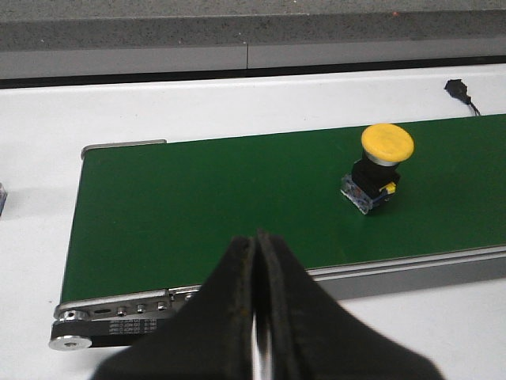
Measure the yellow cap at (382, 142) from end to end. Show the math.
Real size ≈ 3.7 cm
Edge pixels: (361, 142), (413, 142)
Size in the image = 413 - 361 = 52 px
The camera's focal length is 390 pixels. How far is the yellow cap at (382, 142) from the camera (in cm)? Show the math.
Depth = focal length × real size / size in the image = 390 × 3.7 / 52 = 27.8 cm
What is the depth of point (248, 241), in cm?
10.5
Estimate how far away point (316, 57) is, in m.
0.554
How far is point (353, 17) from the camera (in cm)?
49.8
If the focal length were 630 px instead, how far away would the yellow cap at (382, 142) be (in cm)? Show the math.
Depth = focal length × real size / size in the image = 630 × 3.7 / 52 = 44.8 cm
